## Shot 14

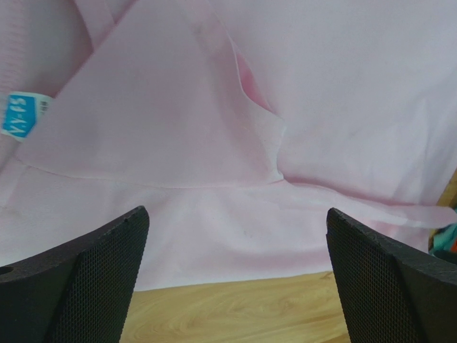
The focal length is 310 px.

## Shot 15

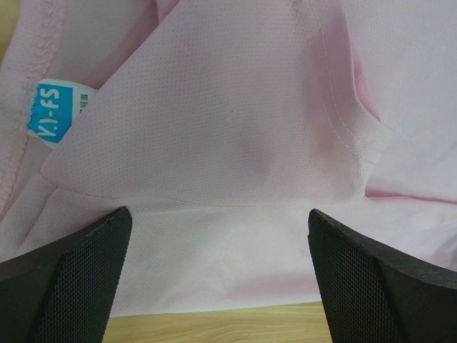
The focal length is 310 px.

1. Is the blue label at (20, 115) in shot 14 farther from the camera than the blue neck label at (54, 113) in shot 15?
Yep
